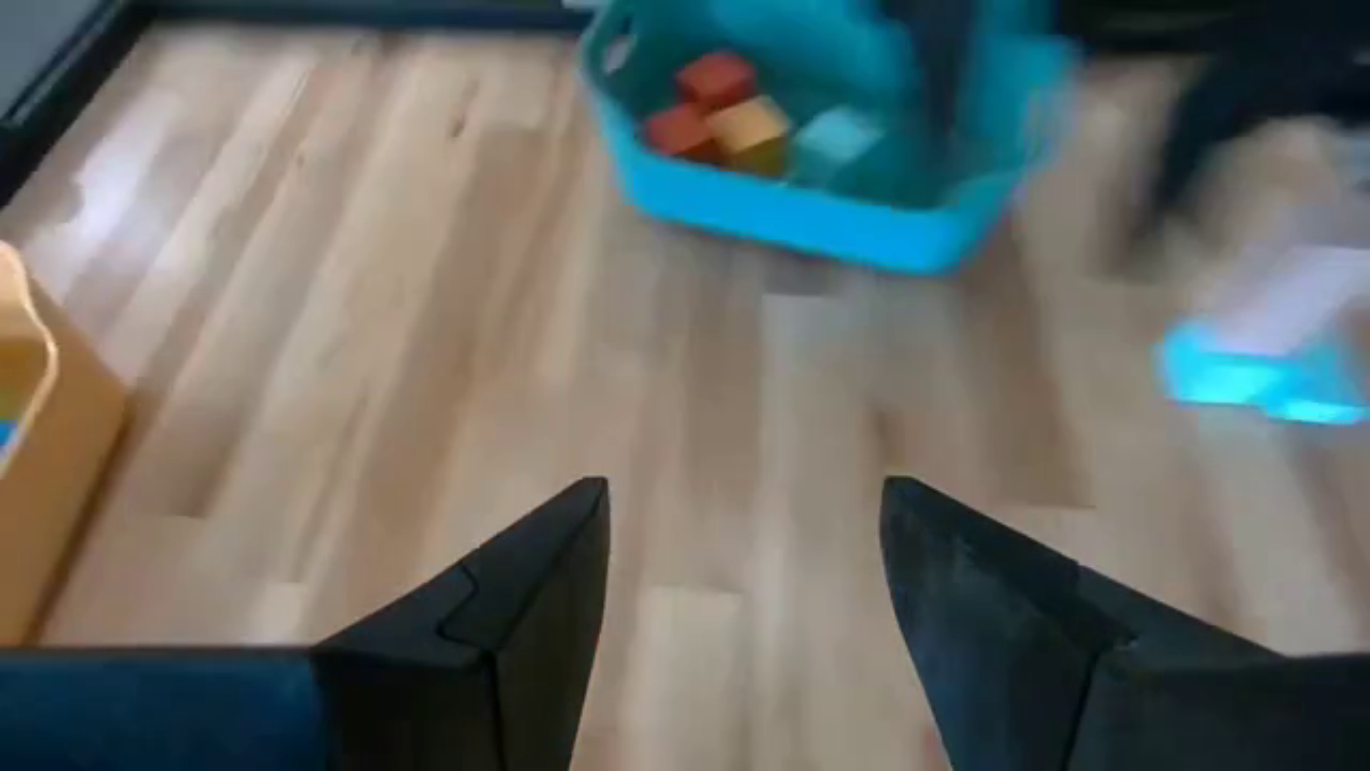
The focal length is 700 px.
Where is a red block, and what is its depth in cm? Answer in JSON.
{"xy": [716, 84], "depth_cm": 37.0}
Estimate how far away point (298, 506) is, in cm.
28.1
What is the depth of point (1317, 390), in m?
0.288
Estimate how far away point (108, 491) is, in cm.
28.5
